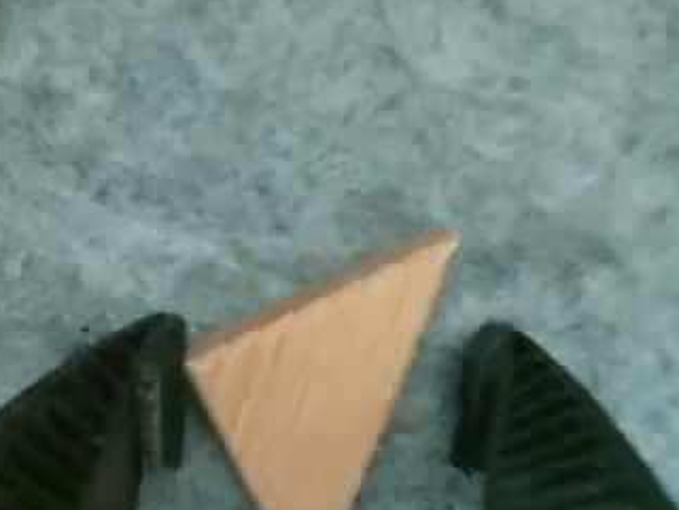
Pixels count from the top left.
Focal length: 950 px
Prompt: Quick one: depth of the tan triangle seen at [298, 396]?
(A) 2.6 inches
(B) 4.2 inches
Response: (B)

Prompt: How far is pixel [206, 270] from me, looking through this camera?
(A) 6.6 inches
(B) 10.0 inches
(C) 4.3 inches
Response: (C)

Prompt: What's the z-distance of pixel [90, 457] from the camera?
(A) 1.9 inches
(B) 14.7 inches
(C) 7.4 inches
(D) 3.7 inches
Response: (D)

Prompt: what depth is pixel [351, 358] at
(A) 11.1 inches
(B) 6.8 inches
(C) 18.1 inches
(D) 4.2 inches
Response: (D)

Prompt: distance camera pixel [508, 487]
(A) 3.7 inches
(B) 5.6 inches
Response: (A)

